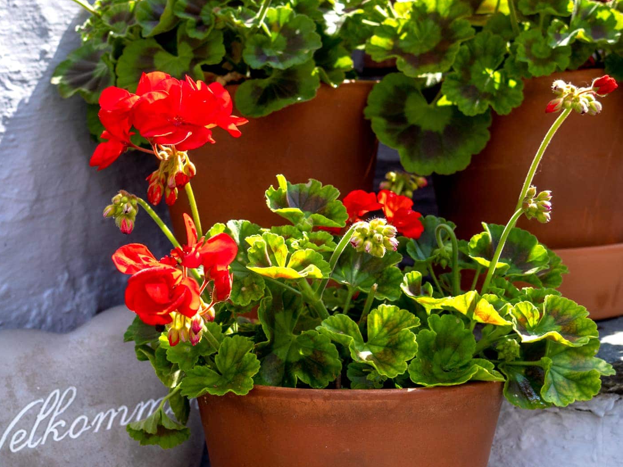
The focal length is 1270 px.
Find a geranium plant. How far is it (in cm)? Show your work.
Pixel: (340, 280)
Edge pixels: (122, 247), (595, 325)
Span in the image = sqrt((595 - 122)**2 + (325 - 247)**2) = 479 px
Actual span ~ 29.4 cm
Depth = focal length * actual span / span in the image = 1270 * 29.4 / 479 = 77.9 cm
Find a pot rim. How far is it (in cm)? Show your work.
Pixel: (367, 393)
Edge pixels: (202, 395), (500, 388)
Span in the image = sqrt((500 - 202)**2 + (395 - 388)**2) = 298 px
Actual span ~ 17.9 cm
Depth = focal length * actual span / span in the image = 1270 * 17.9 / 298 = 76.3 cm
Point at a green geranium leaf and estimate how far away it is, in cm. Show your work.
Pixel: (423, 127)
Edge pixels: (369, 97), (474, 154)
Span in the image = sqrt((474 - 369)**2 + (154 - 97)**2) = 119 px
Actual span ~ 8.9 cm
Depth = focal length * actual span / span in the image = 1270 * 8.9 / 119 = 95.0 cm
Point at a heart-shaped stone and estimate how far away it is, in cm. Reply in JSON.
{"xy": [70, 449], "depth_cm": 92.0}
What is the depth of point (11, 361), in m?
0.933
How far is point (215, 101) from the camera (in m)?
0.736
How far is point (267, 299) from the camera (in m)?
0.787
